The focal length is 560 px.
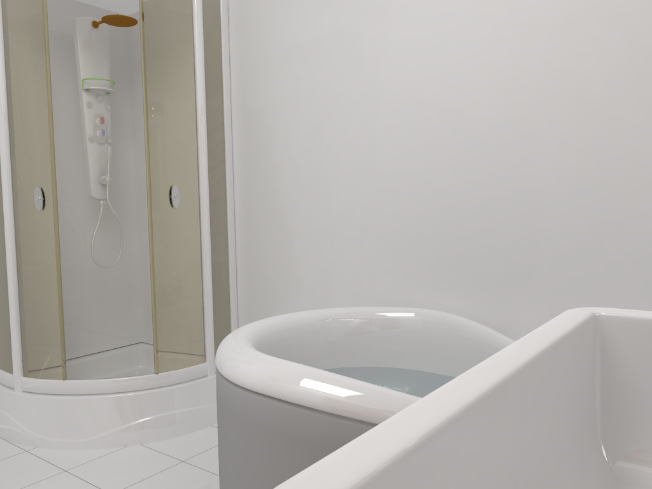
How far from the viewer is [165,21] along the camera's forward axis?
256 cm

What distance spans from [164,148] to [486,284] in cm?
154

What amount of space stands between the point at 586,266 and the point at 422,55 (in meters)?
1.02

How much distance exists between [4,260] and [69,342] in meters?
0.71

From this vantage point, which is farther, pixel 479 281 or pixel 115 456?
pixel 115 456

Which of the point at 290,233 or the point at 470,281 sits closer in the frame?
the point at 470,281

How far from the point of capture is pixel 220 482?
1.72 m

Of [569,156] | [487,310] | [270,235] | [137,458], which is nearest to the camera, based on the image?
[569,156]

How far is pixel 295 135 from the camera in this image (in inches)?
105

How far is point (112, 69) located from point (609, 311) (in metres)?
3.25

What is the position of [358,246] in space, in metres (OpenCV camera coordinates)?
(0.14, 0.01, 2.50)

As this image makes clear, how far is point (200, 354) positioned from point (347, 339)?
905 millimetres

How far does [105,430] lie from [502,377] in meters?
2.47

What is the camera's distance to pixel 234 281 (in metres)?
2.96

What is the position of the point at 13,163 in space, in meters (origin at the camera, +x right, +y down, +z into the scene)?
(-1.40, -0.36, 2.53)

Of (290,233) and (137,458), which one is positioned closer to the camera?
(137,458)

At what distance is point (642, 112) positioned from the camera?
71.1 inches

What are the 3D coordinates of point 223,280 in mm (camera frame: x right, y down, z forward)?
(-522, 184, 2885)

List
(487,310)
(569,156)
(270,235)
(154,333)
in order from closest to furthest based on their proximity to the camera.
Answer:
(569,156) < (487,310) < (154,333) < (270,235)

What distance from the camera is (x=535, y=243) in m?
2.04

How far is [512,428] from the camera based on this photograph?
47 centimetres

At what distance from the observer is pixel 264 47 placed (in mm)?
2756

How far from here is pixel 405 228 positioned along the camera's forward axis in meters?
2.35
